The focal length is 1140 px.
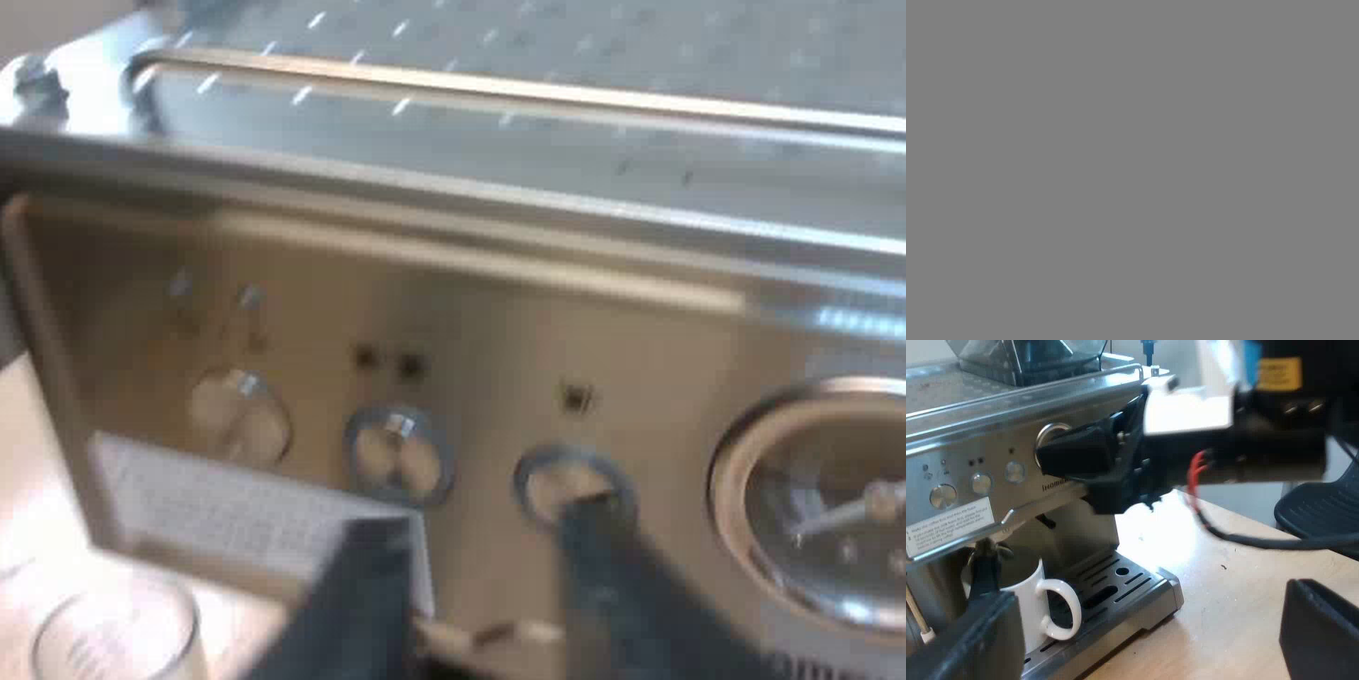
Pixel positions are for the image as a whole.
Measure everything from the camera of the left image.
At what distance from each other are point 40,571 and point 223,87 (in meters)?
0.429

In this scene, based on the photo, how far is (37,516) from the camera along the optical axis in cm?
58.5

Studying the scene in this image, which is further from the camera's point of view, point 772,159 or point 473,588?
point 473,588

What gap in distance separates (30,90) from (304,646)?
136 mm

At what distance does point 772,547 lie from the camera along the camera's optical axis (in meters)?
0.167

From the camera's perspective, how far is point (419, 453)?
0.605 feet

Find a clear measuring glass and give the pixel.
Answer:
(116, 646)

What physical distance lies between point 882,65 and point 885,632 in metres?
0.088

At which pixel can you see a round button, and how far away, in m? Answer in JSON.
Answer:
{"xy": [561, 481], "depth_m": 0.175}

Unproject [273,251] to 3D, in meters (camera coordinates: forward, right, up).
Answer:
(0.173, -0.027, 0.013)

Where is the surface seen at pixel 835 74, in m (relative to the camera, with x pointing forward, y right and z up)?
(0.179, 0.060, 0.042)

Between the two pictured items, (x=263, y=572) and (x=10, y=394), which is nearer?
(x=263, y=572)

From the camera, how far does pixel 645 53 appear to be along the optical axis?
0.192 meters

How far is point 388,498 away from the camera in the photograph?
0.193m

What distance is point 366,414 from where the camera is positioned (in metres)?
0.184

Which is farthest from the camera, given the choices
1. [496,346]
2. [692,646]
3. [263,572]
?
[263,572]

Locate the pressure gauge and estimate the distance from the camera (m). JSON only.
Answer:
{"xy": [882, 509], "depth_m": 0.158}

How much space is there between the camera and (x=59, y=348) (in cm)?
20.6

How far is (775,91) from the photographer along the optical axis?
0.174m

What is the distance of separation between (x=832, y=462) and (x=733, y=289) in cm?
3.0
